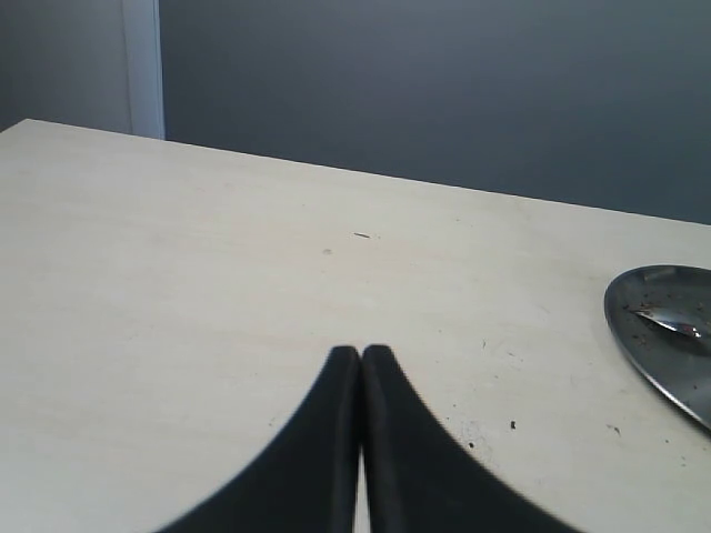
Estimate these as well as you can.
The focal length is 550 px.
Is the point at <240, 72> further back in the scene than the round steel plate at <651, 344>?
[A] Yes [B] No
A
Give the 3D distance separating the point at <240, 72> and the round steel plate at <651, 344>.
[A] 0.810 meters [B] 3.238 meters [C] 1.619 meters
A
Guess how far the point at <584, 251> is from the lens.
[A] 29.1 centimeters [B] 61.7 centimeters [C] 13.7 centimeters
B
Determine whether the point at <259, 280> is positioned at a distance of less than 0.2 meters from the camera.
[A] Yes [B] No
B
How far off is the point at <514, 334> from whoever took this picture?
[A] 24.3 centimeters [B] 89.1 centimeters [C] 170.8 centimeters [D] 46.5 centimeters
D
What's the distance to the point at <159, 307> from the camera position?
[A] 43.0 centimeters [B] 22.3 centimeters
A
